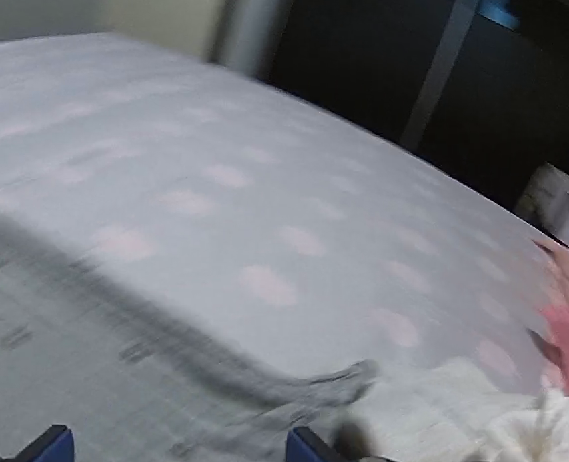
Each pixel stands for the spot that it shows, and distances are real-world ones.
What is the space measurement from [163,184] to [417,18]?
182.6 cm

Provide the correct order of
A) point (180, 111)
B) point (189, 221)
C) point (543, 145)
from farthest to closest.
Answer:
point (543, 145)
point (180, 111)
point (189, 221)

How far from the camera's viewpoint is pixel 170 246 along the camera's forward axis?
0.577 m

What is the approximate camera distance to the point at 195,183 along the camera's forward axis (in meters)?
0.743

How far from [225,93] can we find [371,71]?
3.938ft

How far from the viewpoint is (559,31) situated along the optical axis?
1.847 metres

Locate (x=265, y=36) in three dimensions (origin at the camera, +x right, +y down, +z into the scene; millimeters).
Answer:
(-59, -961, 2339)

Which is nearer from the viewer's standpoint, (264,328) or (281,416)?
(281,416)

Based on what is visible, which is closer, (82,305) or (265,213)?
(82,305)

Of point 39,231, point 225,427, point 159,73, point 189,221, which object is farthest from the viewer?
point 159,73

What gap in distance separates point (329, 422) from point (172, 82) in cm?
99.6

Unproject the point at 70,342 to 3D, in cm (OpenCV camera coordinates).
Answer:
(-18.4, 9.4, 39.7)

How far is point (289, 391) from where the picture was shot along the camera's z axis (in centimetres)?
44.9

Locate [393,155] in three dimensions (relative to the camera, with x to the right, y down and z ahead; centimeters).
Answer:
(29.5, -20.5, 131.2)

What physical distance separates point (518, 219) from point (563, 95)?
103.8 cm

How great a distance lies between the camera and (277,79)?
7.910ft

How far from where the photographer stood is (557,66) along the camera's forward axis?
1904 mm

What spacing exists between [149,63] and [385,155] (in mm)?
682

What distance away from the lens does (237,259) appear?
0.607 m

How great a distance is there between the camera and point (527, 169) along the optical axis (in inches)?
82.07

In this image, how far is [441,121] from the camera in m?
2.184

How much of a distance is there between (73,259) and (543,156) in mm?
2132

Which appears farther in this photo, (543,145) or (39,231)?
(543,145)
